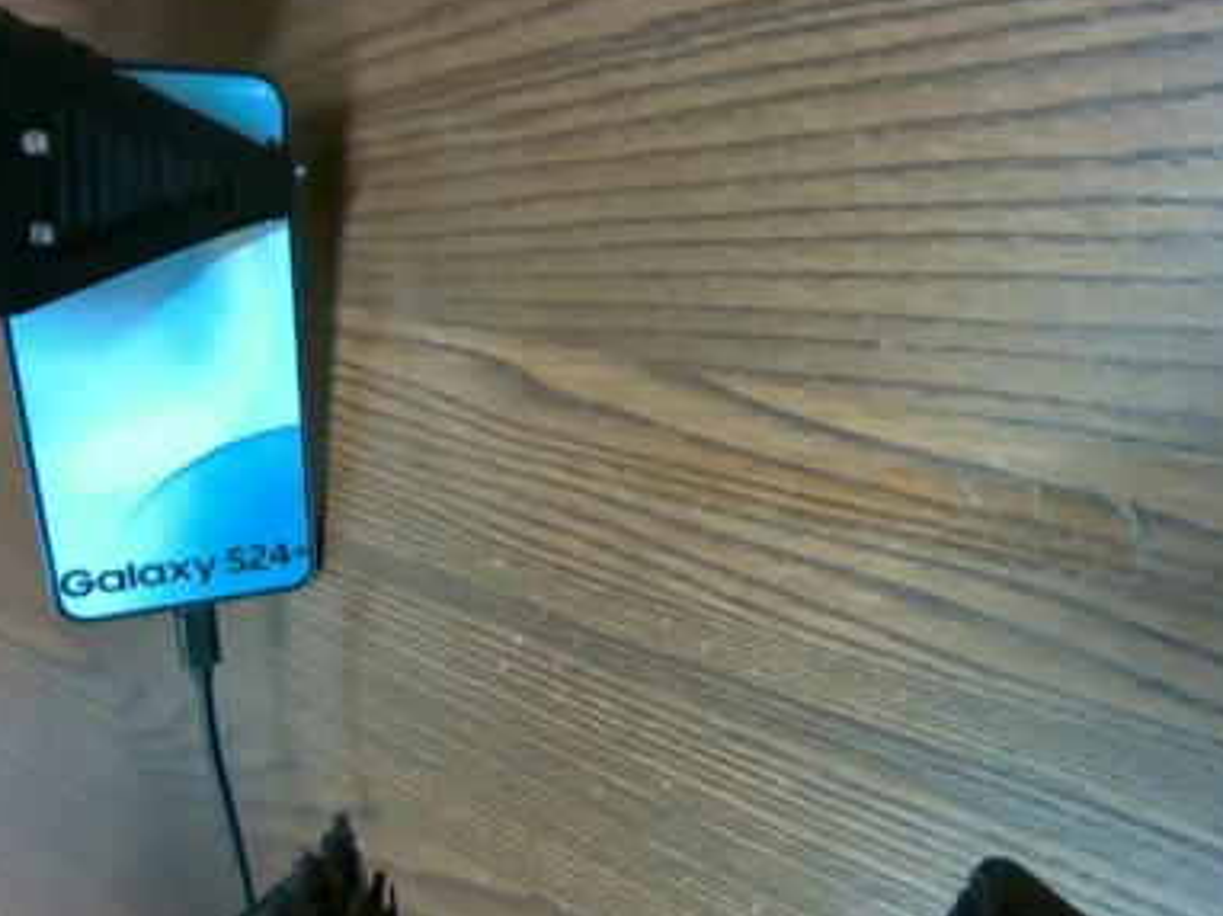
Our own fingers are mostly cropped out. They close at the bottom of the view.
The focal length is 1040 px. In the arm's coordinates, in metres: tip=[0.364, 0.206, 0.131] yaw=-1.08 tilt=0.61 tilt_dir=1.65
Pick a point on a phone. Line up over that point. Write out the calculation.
Phone: at (158, 360)
Going straight down, the gripper lands at: (1064, 588)
Gap right in the picture ≈ -0.243 m
Gap up in the picture ≈ 0.040 m
Picture right, in the arm's axes = (cos(yaw), sin(yaw)) = (cos(-1.08), sin(-1.08)) = (0.471, -0.882)
Picture up, in the arm's axes = (-sin(yaw), cos(yaw)) = (0.882, 0.471)
Move = gap right × picture right + gap up × picture up = -0.243 × (0.471, -0.882) + 0.040 × (0.882, 0.471) = (-0.079, 0.233) m
Goal = tip + move = (0.364, 0.206) + (-0.079, 0.233) = (0.285, 0.439) m
Distance to move = √((-0.079)² + 0.233²) = 0.246 m
Lined up before the move (within 0.02 m)? 0.246 ≥ 0.02, so no
